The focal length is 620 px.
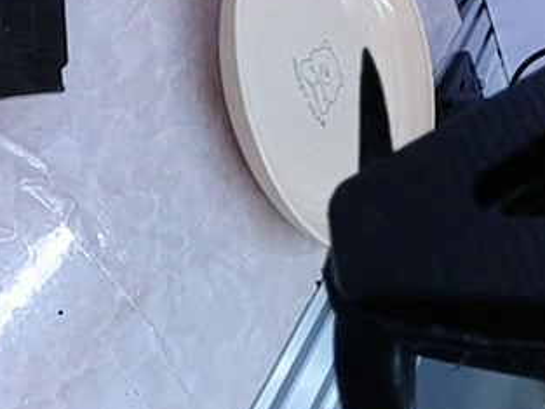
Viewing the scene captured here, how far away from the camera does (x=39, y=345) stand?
19.7cm

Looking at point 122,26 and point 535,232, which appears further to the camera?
point 122,26

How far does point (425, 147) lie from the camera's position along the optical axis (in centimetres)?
6.3

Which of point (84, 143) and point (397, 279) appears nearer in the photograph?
point (397, 279)

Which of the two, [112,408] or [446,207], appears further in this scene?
[112,408]

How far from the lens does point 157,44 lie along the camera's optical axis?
246mm

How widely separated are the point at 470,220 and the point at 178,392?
0.21 metres

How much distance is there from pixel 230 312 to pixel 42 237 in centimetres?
10.2

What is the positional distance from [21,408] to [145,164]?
10.4 cm

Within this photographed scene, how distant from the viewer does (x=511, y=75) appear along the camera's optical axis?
64.3 centimetres

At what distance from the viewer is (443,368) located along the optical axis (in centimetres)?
45.7

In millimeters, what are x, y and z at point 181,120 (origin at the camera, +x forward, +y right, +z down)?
(257, -38, -35)

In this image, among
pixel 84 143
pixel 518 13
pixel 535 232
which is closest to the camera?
pixel 535 232

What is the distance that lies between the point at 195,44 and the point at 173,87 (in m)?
0.03

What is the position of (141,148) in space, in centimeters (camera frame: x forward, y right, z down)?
(23.9, -5.2, -2.2)

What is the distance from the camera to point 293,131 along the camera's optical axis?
0.31 m

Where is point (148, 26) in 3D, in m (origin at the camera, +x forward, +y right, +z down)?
(0.243, -0.052, -0.072)

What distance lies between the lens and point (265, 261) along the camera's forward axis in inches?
11.69

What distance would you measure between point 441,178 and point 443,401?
0.44 metres

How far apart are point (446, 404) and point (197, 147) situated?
0.32 meters

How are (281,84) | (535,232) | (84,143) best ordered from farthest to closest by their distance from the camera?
(281,84) → (84,143) → (535,232)

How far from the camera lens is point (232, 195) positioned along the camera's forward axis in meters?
0.28

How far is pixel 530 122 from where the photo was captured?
2.37 inches
